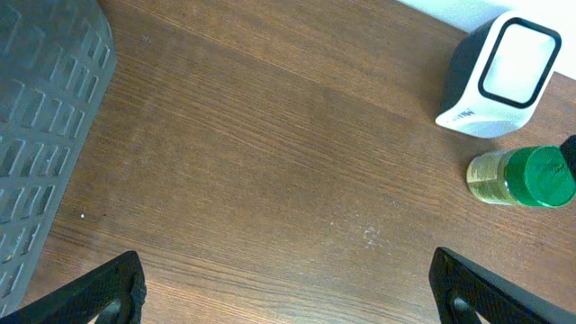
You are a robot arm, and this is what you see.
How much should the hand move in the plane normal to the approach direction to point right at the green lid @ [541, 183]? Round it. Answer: Right by 26cm, then down by 8cm.
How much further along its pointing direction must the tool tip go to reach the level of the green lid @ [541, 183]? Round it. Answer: 19cm.
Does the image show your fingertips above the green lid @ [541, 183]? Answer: No.
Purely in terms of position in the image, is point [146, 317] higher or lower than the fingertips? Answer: Lower.
